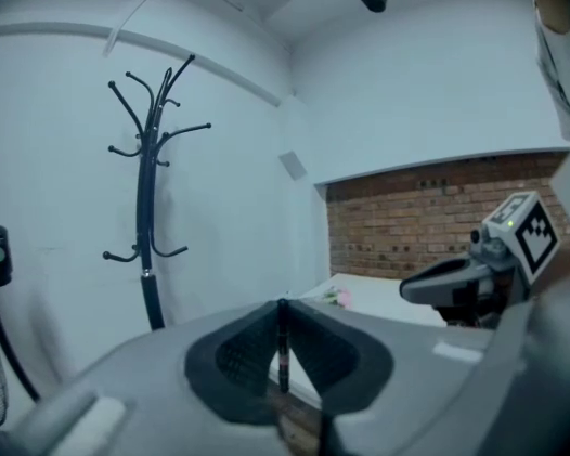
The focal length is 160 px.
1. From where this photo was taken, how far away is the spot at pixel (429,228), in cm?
About 81.7 cm from the camera.
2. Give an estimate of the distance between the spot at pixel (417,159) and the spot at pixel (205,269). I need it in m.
Best guess: 1.275 m.
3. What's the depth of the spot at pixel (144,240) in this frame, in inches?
Roughly 15.4 in from the viewpoint.
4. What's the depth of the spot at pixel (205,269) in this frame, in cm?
73.4 cm or so.
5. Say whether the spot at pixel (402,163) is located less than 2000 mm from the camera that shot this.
yes
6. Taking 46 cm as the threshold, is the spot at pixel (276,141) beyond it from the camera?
yes
